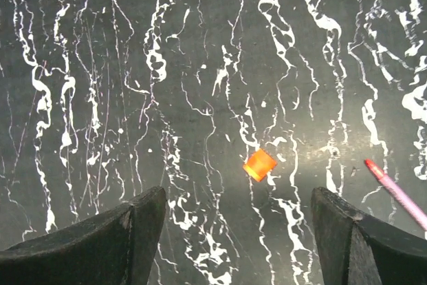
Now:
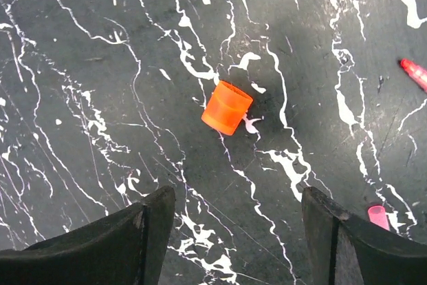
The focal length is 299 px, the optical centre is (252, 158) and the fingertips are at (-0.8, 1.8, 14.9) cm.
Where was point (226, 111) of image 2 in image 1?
[260, 166]
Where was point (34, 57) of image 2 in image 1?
[153, 111]
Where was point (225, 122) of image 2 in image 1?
[257, 172]
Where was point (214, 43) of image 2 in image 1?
[262, 127]
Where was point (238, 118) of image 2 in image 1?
[265, 173]
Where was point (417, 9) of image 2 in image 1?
[377, 135]
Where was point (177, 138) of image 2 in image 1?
[222, 178]
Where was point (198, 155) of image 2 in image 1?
[232, 191]
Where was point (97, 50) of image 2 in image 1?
[193, 116]
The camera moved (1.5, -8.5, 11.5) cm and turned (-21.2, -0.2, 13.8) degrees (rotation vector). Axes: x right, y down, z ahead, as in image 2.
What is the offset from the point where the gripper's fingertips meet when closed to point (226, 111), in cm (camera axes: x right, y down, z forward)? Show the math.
Match in image 1: (260, 166)
Lens distortion: small
With the camera's turn undone = (260, 166) rotated by (21.2, 0.2, -13.8) degrees = (249, 50)
Parallax in y = 50 - 111 = -61 px
Pixels from centre = 50 - 158 = -108 px
Depth = (focal length * move down - pixels from centre * move ahead) / parallax = (299 * (-8.5) - (-108) * 11.5) / (-61) = (-2541.5 - (-1242)) / (-61) = -1299.5 / (-61) = 21.3 cm
Right of the camera = (x - centre x) * depth / focal length = (226 - 252) * 21.3 / 299 = -1.9 cm
Down from the camera = (y - centre y) * depth / focal length = (111 - 158) * 21.3 / 299 = -3.3 cm
From the fingertips = (right, down, depth) - fingertips = (-1.9, -3.3, 21.3) - (-0.8, 1.8, 14.9) = (-1.1, -5.1, 6.4) cm
Would the fingertips close on that exact spot? no
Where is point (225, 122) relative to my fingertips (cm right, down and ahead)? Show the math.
Match in image 1: (257, 172)
Lens distortion: small
With the camera's turn undone = (257, 172) rotated by (21.2, 0.2, -13.8) degrees = (248, 57)
Parallax in y = 57 - 122 = -65 px
Pixels from centre = 57 - 158 = -101 px
Depth = (focal length * move down - pixels from centre * move ahead) / parallax = (299 * (-8.5) - (-101) * 11.5) / (-65) = (-2541.5 - (-1161.5)) / (-65) = -1380 / (-65) = 21.2 cm
Right of the camera = (x - centre x) * depth / focal length = (225 - 252) * 21.2 / 299 = -1.9 cm
Down from the camera = (y - centre y) * depth / focal length = (122 - 158) * 21.2 / 299 = -2.6 cm
From the fingertips = (right, down, depth) - fingertips = (-1.9, -2.6, 21.2) - (-0.8, 1.8, 14.9) = (-1.1, -4.4, 6.3) cm
Would the fingertips close on that exact spot? no
